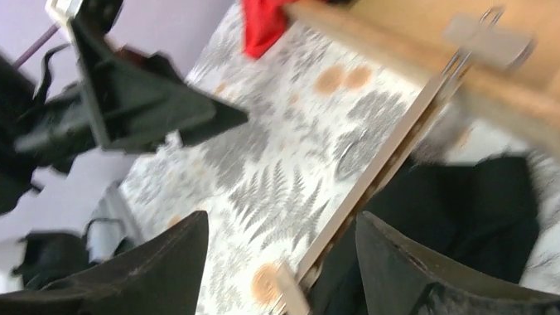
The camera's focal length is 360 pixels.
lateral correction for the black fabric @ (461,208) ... Right: 11 centimeters
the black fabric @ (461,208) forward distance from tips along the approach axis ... 4 centimeters
